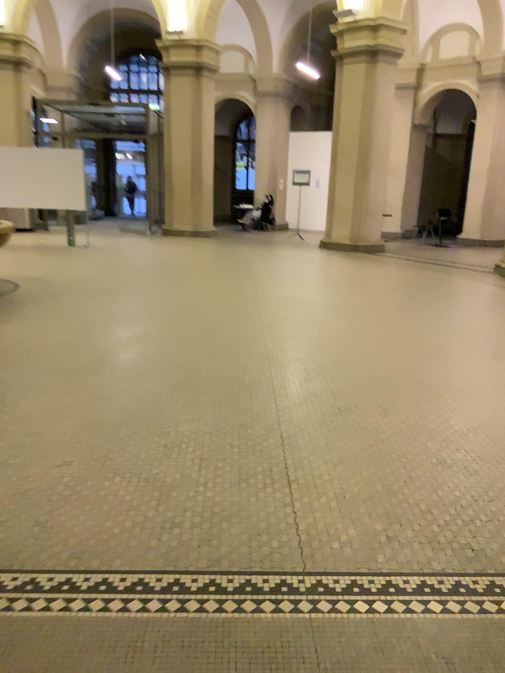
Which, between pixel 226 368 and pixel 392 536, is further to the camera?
pixel 226 368

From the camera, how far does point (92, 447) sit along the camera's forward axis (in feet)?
9.55

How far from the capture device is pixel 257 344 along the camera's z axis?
15.6ft

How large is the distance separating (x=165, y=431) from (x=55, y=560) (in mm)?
1157

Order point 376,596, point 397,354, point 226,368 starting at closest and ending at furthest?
point 376,596
point 226,368
point 397,354

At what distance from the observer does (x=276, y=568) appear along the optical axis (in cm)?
203

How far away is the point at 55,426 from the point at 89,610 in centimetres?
150

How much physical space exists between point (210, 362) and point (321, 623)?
104 inches

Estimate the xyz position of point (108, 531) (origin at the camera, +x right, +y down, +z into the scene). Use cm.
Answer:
(-57, 80, 220)

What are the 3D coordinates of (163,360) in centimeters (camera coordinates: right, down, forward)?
(-68, 24, 431)

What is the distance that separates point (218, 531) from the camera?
224 cm

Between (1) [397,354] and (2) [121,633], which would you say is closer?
(2) [121,633]

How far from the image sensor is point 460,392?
12.8ft

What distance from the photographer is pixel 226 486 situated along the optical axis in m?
2.58

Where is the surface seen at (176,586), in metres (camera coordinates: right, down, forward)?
(-0.26, 0.88, 1.91)

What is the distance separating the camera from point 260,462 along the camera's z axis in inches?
111

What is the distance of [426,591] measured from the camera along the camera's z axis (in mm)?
1917

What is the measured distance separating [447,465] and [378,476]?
40cm

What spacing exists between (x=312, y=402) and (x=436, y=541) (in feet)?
4.92

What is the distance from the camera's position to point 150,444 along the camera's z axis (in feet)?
9.72

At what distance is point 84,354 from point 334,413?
206 cm

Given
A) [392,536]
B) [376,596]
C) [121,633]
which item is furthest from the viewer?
[392,536]
